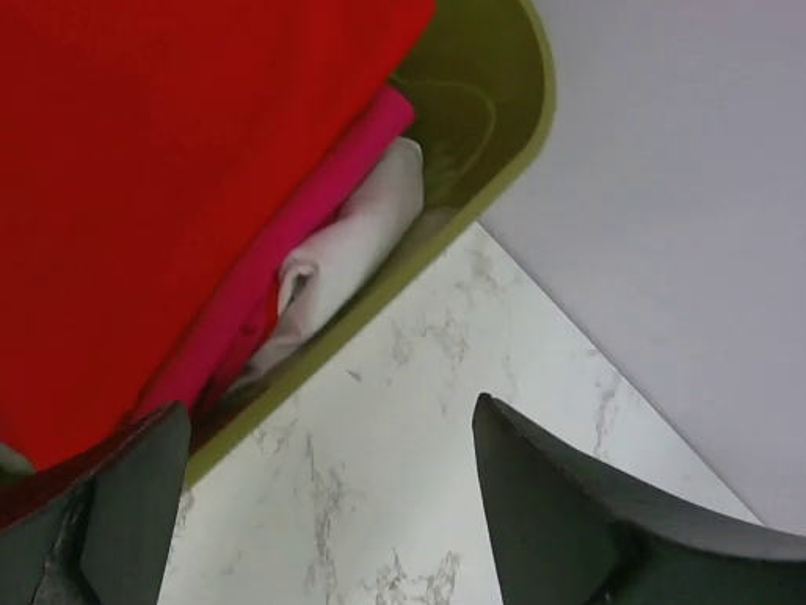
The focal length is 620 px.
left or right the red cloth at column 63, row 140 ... Left
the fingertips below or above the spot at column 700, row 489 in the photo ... Above
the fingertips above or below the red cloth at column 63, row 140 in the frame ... Below
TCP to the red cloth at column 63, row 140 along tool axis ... 116 mm
